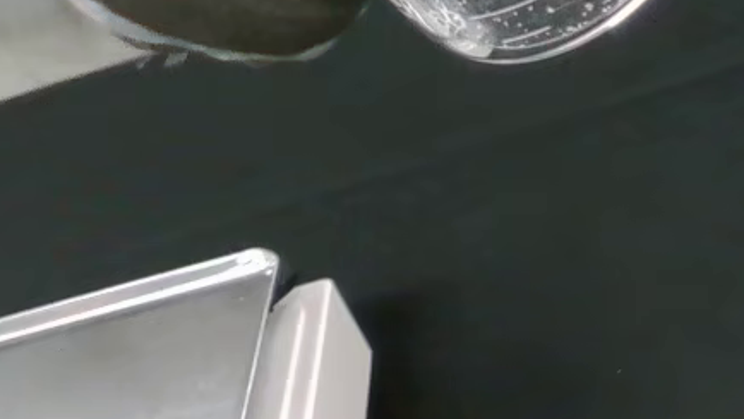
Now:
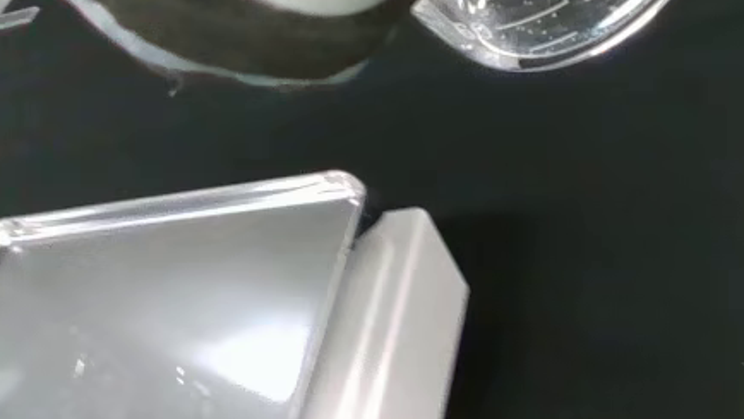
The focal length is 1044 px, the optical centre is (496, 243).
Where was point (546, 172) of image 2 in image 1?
[429, 257]
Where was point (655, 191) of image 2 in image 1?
[524, 257]
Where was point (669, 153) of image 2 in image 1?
[532, 228]
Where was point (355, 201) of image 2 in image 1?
[270, 272]
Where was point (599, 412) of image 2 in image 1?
out of view
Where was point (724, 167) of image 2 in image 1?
[578, 231]
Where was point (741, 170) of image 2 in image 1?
[593, 232]
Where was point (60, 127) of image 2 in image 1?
out of view
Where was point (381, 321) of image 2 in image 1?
[304, 366]
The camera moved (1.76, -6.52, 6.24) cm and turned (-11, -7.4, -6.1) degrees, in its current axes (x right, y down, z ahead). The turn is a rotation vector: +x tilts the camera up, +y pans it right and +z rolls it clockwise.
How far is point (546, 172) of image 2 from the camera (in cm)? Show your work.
In image 1: (429, 257)
Lens distortion: small
Without the rotation = (429, 257) rotated by (11, 7.4, 6.1) degrees = (574, 55)
Shift in y = 55 − 172 = -117 px
Pixels from centre = 55 − 243 = -188 px
Depth = (focal length × move down − pixels from centre × move ahead) ÷ shift = (1044 × (-6.52) − (-188) × 6.24) ÷ (-117) = (-6806.88 − (-1173.12)) ÷ (-117) = -5633.76 ÷ (-117) = 48.2 cm
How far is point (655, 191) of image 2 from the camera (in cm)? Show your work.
In image 1: (524, 257)
Lens distortion: small
Without the rotation = (524, 257) rotated by (11, 7.4, 6.1) degrees = (671, 64)
Shift in y = 64 − 191 = -127 px
Pixels from centre = 64 − 243 = -179 px
Depth = (focal length × move down − pixels from centre × move ahead) ÷ shift = (1044 × (-6.52) − (-179) × 6.24) ÷ (-127) = (-6806.88 − (-1116.96)) ÷ (-127) = -5689.92 ÷ (-127) = 44.8 cm
